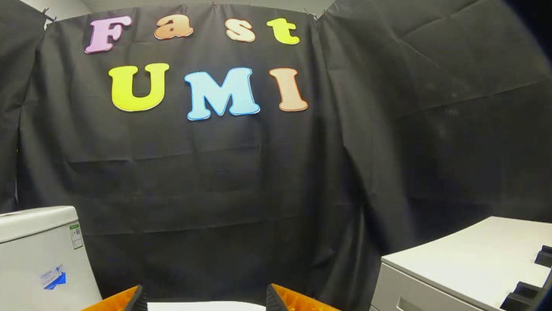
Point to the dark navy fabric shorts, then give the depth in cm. I don't see the dark navy fabric shorts anywhere in the frame.
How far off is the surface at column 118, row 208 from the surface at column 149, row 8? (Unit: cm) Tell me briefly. Roughly 150 centimeters.
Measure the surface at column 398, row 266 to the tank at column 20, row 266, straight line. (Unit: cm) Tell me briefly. It comes to 69 centimeters.
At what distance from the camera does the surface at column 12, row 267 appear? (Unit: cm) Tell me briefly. Depth: 20 centimeters.
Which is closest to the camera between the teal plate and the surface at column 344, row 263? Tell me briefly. I don't see the teal plate anywhere in the frame.
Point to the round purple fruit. I don't see the round purple fruit anywhere in the frame.
